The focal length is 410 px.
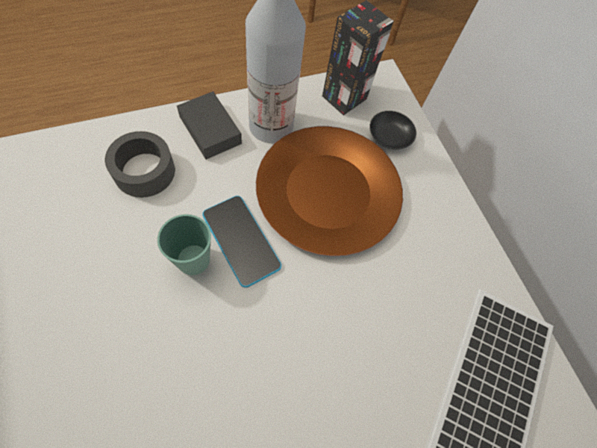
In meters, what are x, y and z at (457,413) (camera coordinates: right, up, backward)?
(0.233, -0.277, -0.600)

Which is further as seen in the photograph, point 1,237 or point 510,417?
point 1,237

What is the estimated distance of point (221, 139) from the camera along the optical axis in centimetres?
74.5

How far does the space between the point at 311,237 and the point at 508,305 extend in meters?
0.346

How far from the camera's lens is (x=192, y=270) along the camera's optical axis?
637 millimetres

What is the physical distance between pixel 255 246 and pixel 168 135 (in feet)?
0.932

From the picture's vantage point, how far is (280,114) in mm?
720

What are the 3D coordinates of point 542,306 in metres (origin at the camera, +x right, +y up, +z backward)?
(0.552, -0.186, -0.925)

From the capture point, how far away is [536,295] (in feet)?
3.061

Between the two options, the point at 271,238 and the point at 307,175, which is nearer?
the point at 271,238

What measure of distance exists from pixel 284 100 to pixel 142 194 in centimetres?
29.4

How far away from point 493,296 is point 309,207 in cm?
34.6

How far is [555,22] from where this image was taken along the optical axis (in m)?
0.714

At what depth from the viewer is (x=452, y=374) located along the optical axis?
626mm

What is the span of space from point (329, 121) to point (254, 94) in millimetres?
196

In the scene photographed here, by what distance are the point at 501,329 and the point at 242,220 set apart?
461 millimetres

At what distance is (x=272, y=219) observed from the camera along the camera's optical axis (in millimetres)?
704

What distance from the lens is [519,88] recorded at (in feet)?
2.710

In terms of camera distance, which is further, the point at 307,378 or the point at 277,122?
the point at 277,122

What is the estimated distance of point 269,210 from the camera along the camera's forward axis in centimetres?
71.2

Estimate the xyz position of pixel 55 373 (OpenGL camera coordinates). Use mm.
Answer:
(-350, -216, -590)
